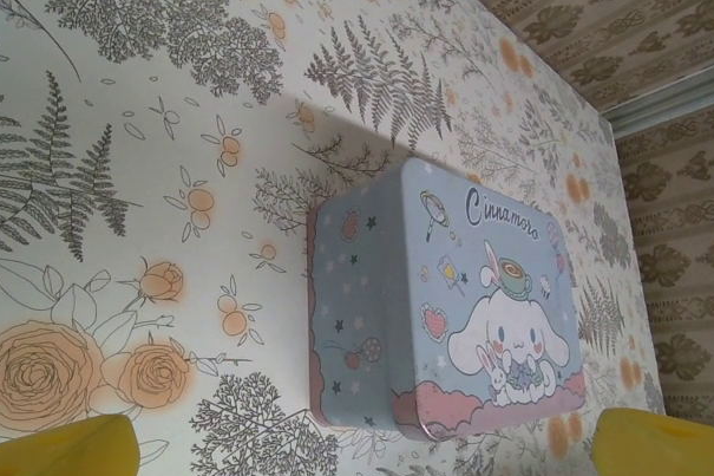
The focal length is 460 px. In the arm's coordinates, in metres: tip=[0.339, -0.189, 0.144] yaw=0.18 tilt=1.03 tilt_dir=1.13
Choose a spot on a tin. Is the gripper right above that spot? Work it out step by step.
Tin: at (446, 299)
Where the gripper would land: (139, 425)
Offset right in the picture ≈ 0.103 m
Offset up in the picture ≈ 0.053 m
Picture right, in the arm's axes = (cos(yaw), sin(yaw)) = (cos(0.18), sin(0.18)) = (0.984, 0.179)
Picture up, in the arm's axes = (-sin(yaw), cos(yaw)) = (-0.179, 0.984)
Move = offset right × picture right + offset up × picture up = 0.103 × (0.984, 0.179) + 0.053 × (-0.179, 0.984) = (0.092, 0.071) m
New position = tip + move = (0.339, -0.189) + (0.092, 0.071) = (0.431, -0.118) m
Length of the move = √(0.092² + 0.071²) = 0.116 m
Lined up (within 0.02 m)? 0.116 ≥ 0.02, so no
